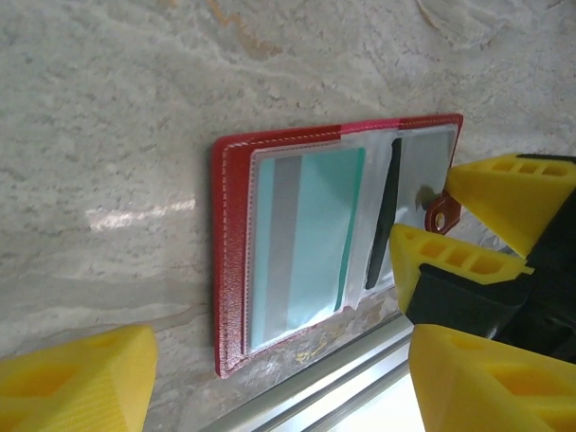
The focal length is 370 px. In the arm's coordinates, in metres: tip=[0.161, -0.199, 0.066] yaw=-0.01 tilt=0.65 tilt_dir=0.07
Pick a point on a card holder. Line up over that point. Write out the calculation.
Card holder: at (220, 261)
Going straight down, the gripper lands at: (187, 252)
Error right in the picture ~ 0.010 m
Error up in the picture ~ -0.006 m
Picture right, in the arm's axes = (cos(yaw), sin(yaw)) = (cos(-0.01), sin(-0.01)) = (1.000, -0.010)
Picture up, in the arm's axes = (-sin(yaw), cos(yaw)) = (0.010, 1.000)
Move = error right * picture right + error up * picture up = 0.010 * (1.000, -0.010) + (-0.006) * (0.010, 1.000) = (0.010, -0.006) m
Goal = tip + move = (0.161, -0.199) + (0.010, -0.006) = (0.171, -0.205) m
Length of the move = sqrt(0.010**2 + (-0.006)**2) = 0.012 m
Lined up before moving (within 0.02 m)? 0.012 < 0.02, so yes
